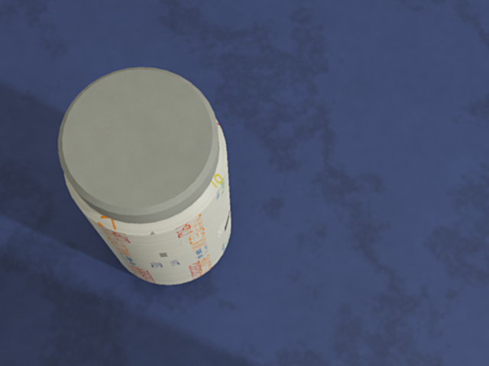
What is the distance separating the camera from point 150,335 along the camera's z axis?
347 mm

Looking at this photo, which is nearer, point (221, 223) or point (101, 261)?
point (221, 223)

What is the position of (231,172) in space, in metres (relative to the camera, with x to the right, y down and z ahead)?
(-0.007, -0.006, 0.375)

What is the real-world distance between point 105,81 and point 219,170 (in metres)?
0.05

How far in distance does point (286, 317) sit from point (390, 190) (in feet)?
0.29

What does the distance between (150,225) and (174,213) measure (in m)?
0.01

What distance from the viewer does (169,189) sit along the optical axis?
0.24m

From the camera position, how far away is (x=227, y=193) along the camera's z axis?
0.964 feet

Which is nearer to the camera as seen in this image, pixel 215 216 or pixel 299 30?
pixel 215 216

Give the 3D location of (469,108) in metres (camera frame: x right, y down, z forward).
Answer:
(0.124, -0.041, 0.387)

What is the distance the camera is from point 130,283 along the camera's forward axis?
35.5cm

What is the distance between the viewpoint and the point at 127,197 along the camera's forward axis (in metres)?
0.24

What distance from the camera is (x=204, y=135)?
0.25 meters

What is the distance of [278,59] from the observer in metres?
0.40

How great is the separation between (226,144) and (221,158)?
11.6 centimetres

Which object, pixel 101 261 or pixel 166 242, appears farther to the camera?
pixel 101 261

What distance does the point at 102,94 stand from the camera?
0.25 m
